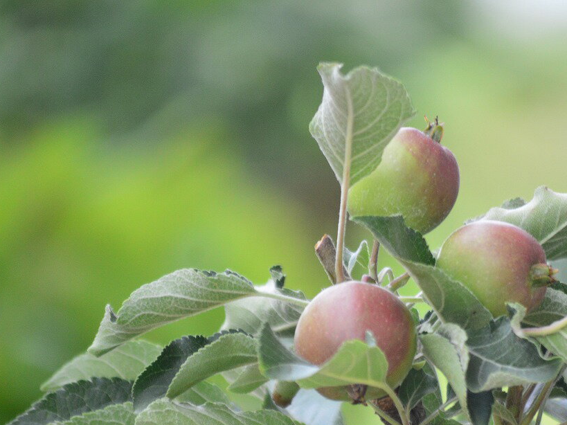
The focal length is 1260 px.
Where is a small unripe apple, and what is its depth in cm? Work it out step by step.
Location: (354, 323)
Edges: (298, 320), (415, 339)
Apparent size = √((415 − 298)² + (339 − 320)²) = 119 px
Physical size ≈ 4.0 cm
Distance from the camera = focal length × physical size ÷ apparent size = 1260 × 4.0 ÷ 119 = 42.4 cm
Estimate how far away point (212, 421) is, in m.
0.454
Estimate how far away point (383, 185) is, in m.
0.476
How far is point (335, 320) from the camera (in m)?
0.422
